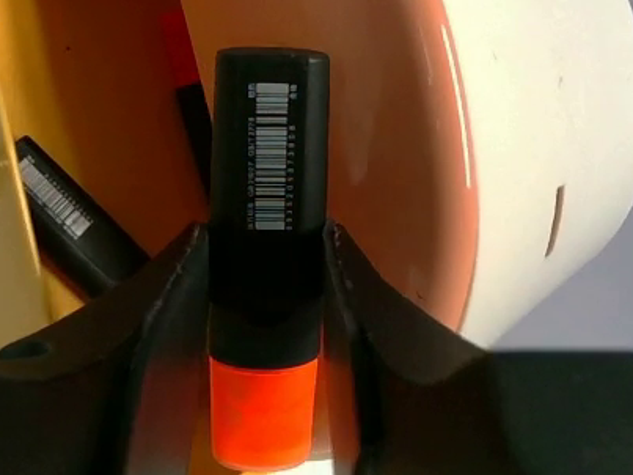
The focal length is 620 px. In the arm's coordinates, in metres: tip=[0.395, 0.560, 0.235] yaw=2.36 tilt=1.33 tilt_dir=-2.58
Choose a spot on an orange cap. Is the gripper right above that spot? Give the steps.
Orange cap: pixel (263, 408)
Spot straight below the gripper: (266, 238)
Offset right in the picture: about -0.001 m
Offset up in the picture: about -0.039 m
Picture right, in the arm's axes = (cos(yaw), sin(yaw)) = (cos(2.36), sin(2.36)) = (-0.710, 0.704)
Picture up, in the arm's axes = (-sin(yaw), cos(yaw)) = (-0.704, -0.710)
Move = offset right * picture right + offset up * picture up = -0.001 * (-0.710, 0.704) + (-0.039) * (-0.704, -0.710) = (0.028, 0.027) m
New position = tip + move = (0.395, 0.560) + (0.028, 0.027) = (0.423, 0.587) m
Distance to move = sqrt(0.028^2 + 0.027^2) = 0.039 m
Lined up (within 0.02 m)? 0.039 >= 0.02, so no
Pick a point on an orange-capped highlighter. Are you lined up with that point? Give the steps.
Orange-capped highlighter: pixel (272, 90)
Spot straight below the gripper: (266, 238)
Offset right in the picture: about -0.020 m
Offset up in the picture: about 0.024 m
Picture right, in the arm's axes = (cos(yaw), sin(yaw)) = (cos(2.36), sin(2.36)) = (-0.710, 0.704)
Picture up, in the arm's axes = (-sin(yaw), cos(yaw)) = (-0.704, -0.710)
Move = offset right * picture right + offset up * picture up = -0.020 * (-0.710, 0.704) + 0.024 * (-0.704, -0.710) = (-0.003, -0.031) m
New position = tip + move = (0.395, 0.560) + (-0.003, -0.031) = (0.392, 0.529) m
Distance to move = sqrt((-0.003)^2 + (-0.031)^2) = 0.031 m
Lined up (within 0.02 m)? 0.031 >= 0.02, so no
